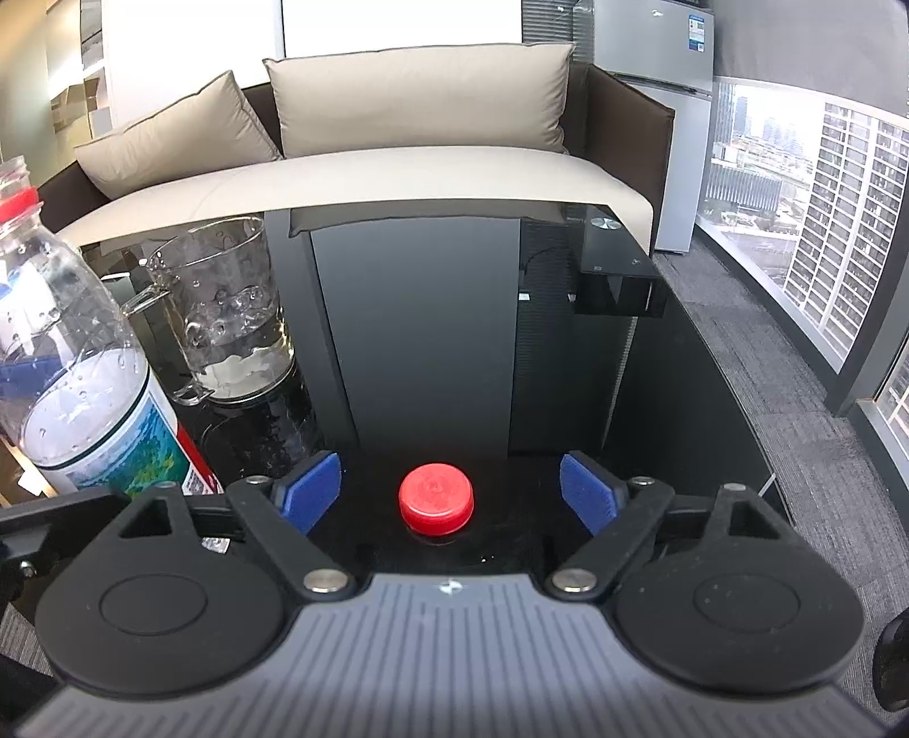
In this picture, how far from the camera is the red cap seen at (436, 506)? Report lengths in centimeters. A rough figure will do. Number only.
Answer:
18
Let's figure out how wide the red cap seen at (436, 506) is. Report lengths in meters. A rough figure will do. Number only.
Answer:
0.03
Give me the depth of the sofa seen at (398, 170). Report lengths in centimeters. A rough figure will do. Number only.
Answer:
90
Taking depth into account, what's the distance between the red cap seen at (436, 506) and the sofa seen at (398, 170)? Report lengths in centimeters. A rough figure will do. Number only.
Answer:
89
